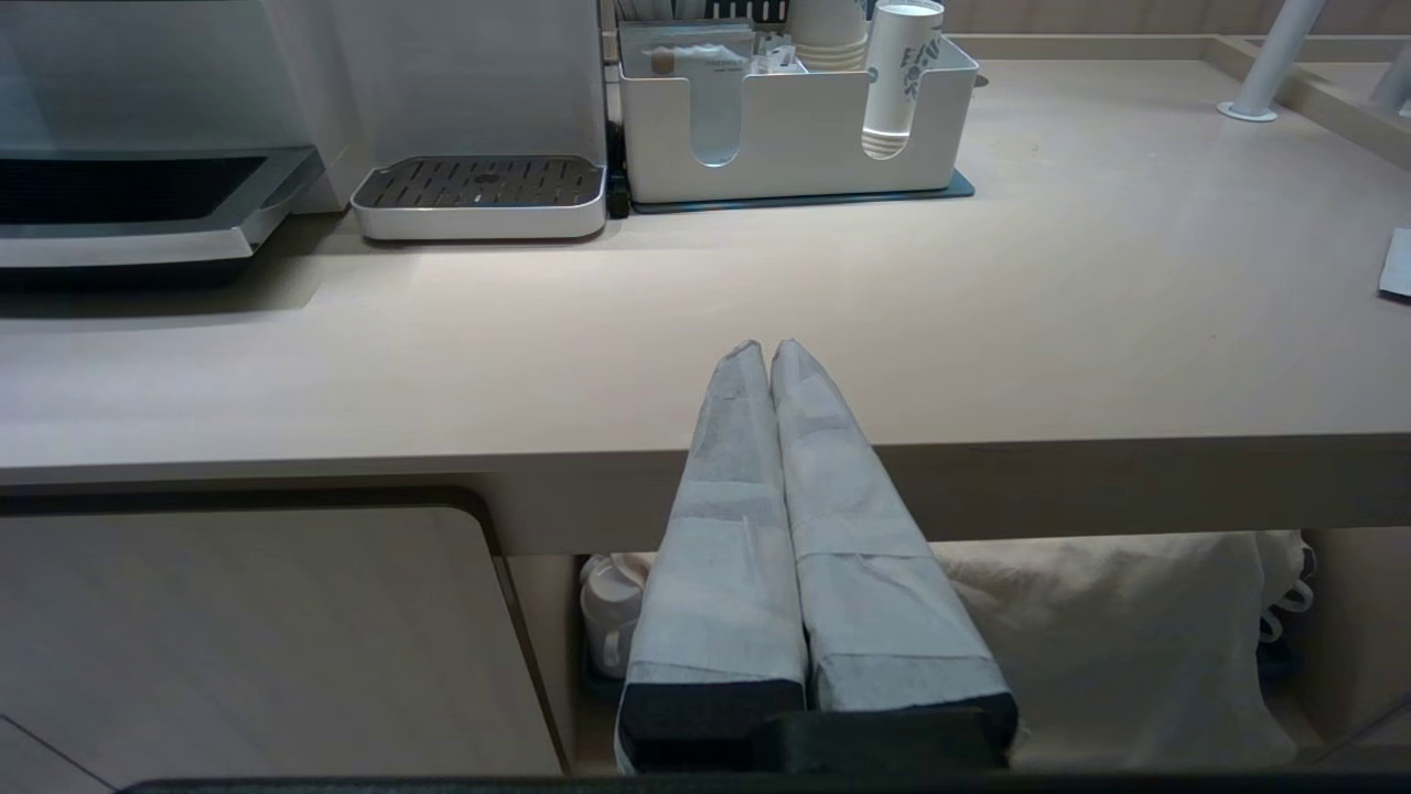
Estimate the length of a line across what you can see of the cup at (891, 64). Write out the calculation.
True size ~ 4.7 cm
Endpoints: (865, 60), (925, 70)
Size in pixels = sqrt((925 - 865)**2 + (70 - 60)**2) = 61 px
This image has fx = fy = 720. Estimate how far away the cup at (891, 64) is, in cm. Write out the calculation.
Distance from the camera = focal length * true size / size in pixels = 720 * 4.7 / 61 = 55.5 cm
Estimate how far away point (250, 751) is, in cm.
62.0
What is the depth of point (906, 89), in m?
0.562
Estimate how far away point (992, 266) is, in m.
0.533
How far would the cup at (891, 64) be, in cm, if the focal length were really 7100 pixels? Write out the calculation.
Distance from the camera = focal length * true size / size in pixels = 7100 * 4.7 / 61 = 547.0 cm
